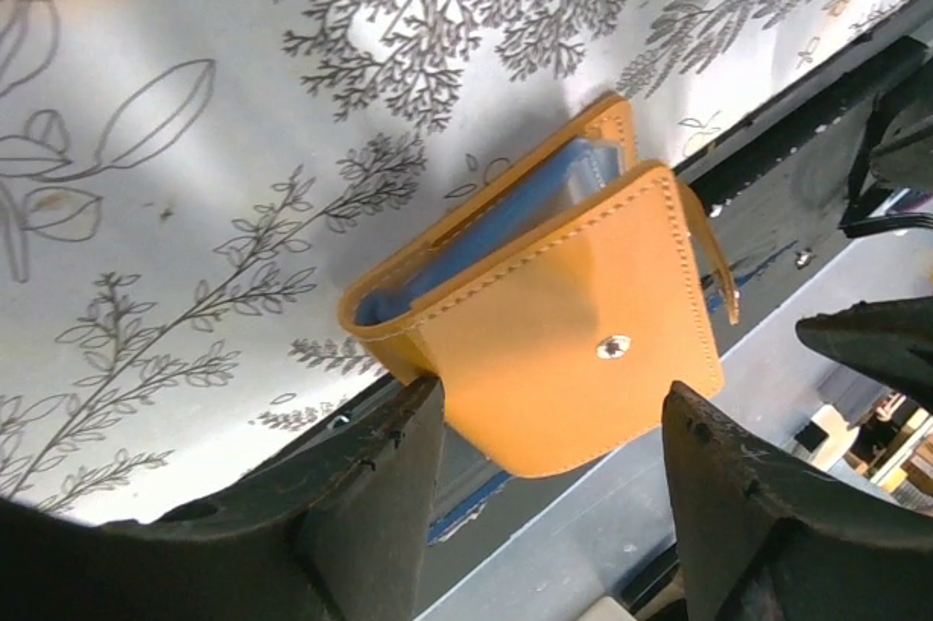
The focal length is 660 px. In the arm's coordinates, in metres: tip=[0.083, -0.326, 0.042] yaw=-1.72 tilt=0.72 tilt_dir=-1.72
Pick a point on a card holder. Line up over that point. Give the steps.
Card holder: pixel (564, 319)
Going straight down, the gripper lands at: (517, 361)
Gap right in the picture ≈ 0.012 m
Gap up in the picture ≈ 0.010 m
Picture right, in the arm's axes = (cos(yaw), sin(yaw)) = (cos(-1.72), sin(-1.72)) = (-0.149, -0.989)
Picture up, in the arm's axes = (-sin(yaw), cos(yaw)) = (0.989, -0.149)
Move = gap right * picture right + gap up * picture up = 0.012 * (-0.149, -0.989) + 0.010 * (0.989, -0.149) = (0.008, -0.013) m
New position = tip + move = (0.083, -0.326) + (0.008, -0.013) = (0.091, -0.339) m
Length of the move = sqrt(0.008^2 + (-0.013)^2) = 0.015 m
Lined up before the move (within 0.02 m)? 0.015 < 0.02, so yes
